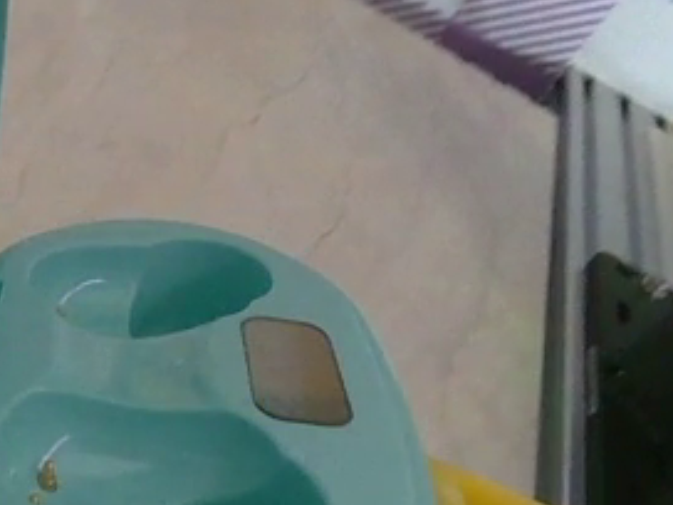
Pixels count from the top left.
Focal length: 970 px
1. Give me the difference in range between point <481, 191> and point <404, 481>, the first being farther.
1) 10 inches 2) 19 inches
2) 19 inches
2. Can you see whether point <399, 80> or point <28, 347> is farther from the camera?
1) point <28, 347> 2) point <399, 80>
2) point <399, 80>
3. Given point <518, 466> and point <518, 11>, return the one closer to the camera.
1) point <518, 466> 2) point <518, 11>
1) point <518, 466>
